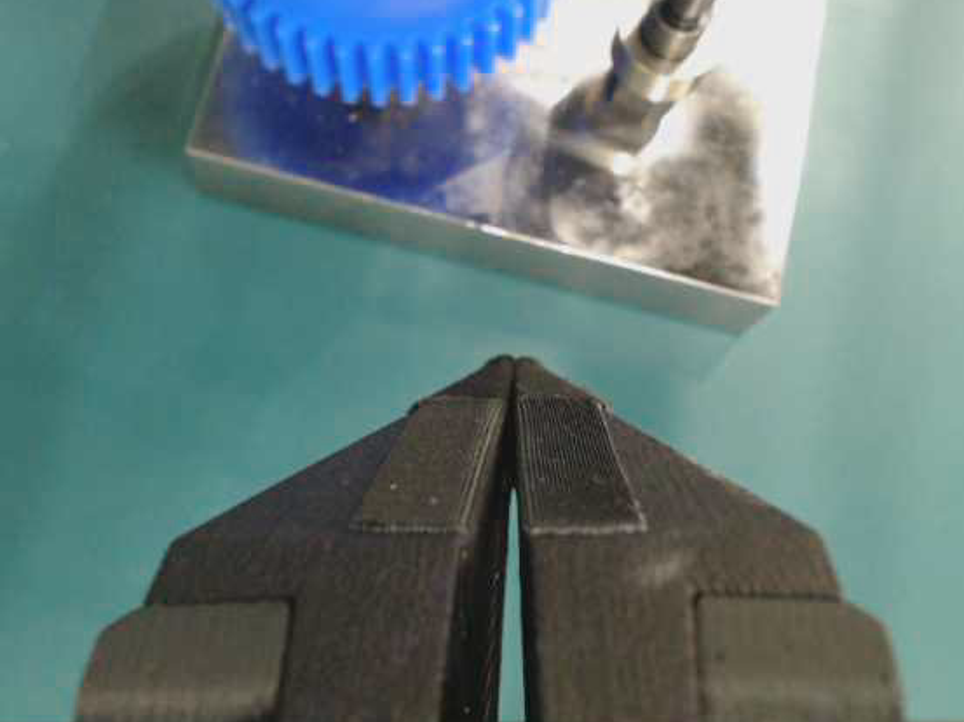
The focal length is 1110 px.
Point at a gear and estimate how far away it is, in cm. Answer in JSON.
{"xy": [354, 20], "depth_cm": 22.0}
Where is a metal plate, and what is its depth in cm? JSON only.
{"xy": [684, 238], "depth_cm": 27.4}
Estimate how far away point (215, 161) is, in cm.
26.1
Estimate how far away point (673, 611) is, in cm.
7.9
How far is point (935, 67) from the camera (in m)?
0.33
